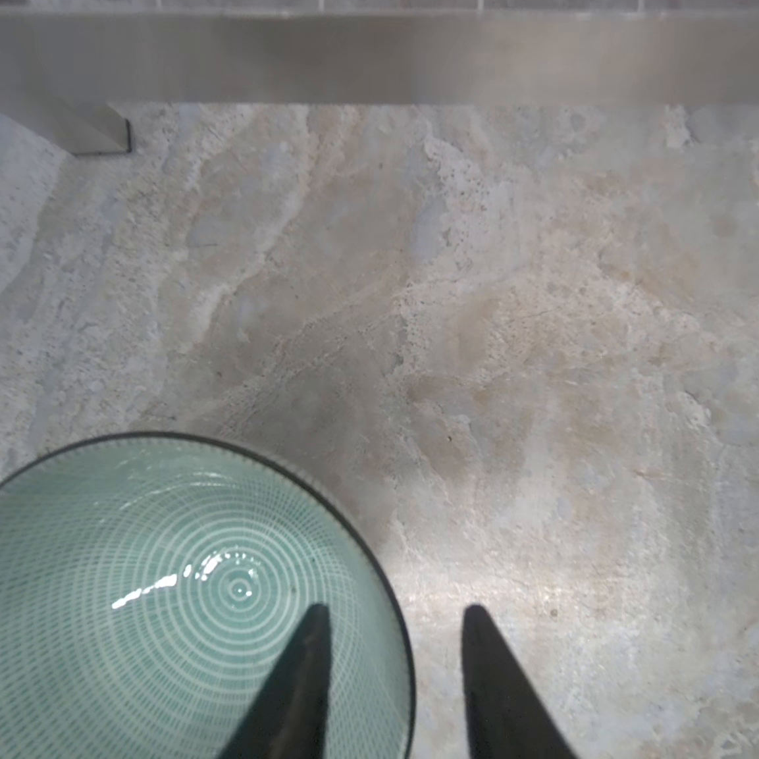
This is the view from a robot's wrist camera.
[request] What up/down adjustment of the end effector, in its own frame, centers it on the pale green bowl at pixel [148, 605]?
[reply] Go 40 millimeters down.
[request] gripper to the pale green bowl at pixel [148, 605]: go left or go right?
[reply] Hmm, left.
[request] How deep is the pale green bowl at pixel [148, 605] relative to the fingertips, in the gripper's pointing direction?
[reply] Still 37 millimeters.
